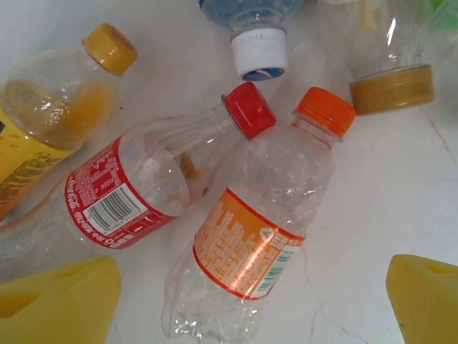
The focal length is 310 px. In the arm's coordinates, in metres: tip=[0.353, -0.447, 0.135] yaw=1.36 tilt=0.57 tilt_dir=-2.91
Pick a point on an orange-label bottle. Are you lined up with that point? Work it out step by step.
Orange-label bottle: at (259, 232)
Going straight down, the gripper lands at: (283, 236)
Offset right in the image ≈ -0.012 m
Offset up in the image ≈ 0.003 m
Image right, in the arm's axes = (cos(yaw), sin(yaw)) = (cos(1.36), sin(1.36)) = (0.209, 0.978)
Image up, in the arm's axes = (-sin(yaw), cos(yaw)) = (-0.978, 0.209)
Move = offset right × image right + offset up × image up = -0.012 × (0.209, 0.978) + 0.003 × (-0.978, 0.209) = (-0.005, -0.011) m
New position = tip + move = (0.353, -0.447) + (-0.005, -0.011) = (0.348, -0.458) m
Length of the move = √((-0.005)² + (-0.011)²) = 0.012 m
Lined up (within 0.02 m)? 0.012 < 0.02, so yes
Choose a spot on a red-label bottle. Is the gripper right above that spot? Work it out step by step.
Red-label bottle: at (124, 198)
Going straight down, the gripper lands at: (283, 236)
Offset right in the image ≈ -0.086 m
Offset up in the image ≈ 0.018 m
Image right, in the arm's axes = (cos(yaw), sin(yaw)) = (cos(1.36), sin(1.36)) = (0.209, 0.978)
Image up, in the arm's axes = (-sin(yaw), cos(yaw)) = (-0.978, 0.209)
Move = offset right × image right + offset up × image up = -0.086 × (0.209, 0.978) + 0.018 × (-0.978, 0.209) = (-0.036, -0.080) m
New position = tip + move = (0.353, -0.447) + (-0.036, -0.080) = (0.317, -0.527) m
Length of the move = √((-0.036)² + (-0.080)²) = 0.088 m
Lined up (within 0.02 m)? 0.088 ≥ 0.02, so no
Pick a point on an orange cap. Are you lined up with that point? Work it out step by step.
Orange cap: at (325, 111)
Going straight down, the gripper lands at: (283, 236)
Offset right in the image ≈ 0.021 m
Offset up in the image ≈ 0.062 m
Image right, in the arm's axes = (cos(yaw), sin(yaw)) = (cos(1.36), sin(1.36)) = (0.209, 0.978)
Image up, in the arm's axes = (-sin(yaw), cos(yaw)) = (-0.978, 0.209)
Move = offset right × image right + offset up × image up = 0.021 × (0.209, 0.978) + 0.062 × (-0.978, 0.209) = (-0.056, 0.033) m
New position = tip + move = (0.353, -0.447) + (-0.056, 0.033) = (0.297, -0.414) m
Length of the move = √((-0.056)² + 0.033²) = 0.065 m
Lined up (within 0.02 m)? 0.065 ≥ 0.02, so no
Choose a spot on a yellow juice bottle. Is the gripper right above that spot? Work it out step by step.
Yellow juice bottle: at (47, 126)
Going straight down, the gripper lands at: (283, 236)
Offset right in the image ≈ -0.158 m
Offset up in the image ≈ 0.064 m
Image right, in the arm's axes = (cos(yaw), sin(yaw)) = (cos(1.36), sin(1.36)) = (0.209, 0.978)
Image up, in the arm's axes = (-sin(yaw), cos(yaw)) = (-0.978, 0.209)
Move = offset right × image right + offset up × image up = -0.158 × (0.209, 0.978) + 0.064 × (-0.978, 0.209) = (-0.096, -0.141) m
New position = tip + move = (0.353, -0.447) + (-0.096, -0.141) = (0.257, -0.588) m
Length of the move = √((-0.096)² + (-0.141)²) = 0.171 m
Lined up (within 0.02 m)? 0.171 ≥ 0.02, so no
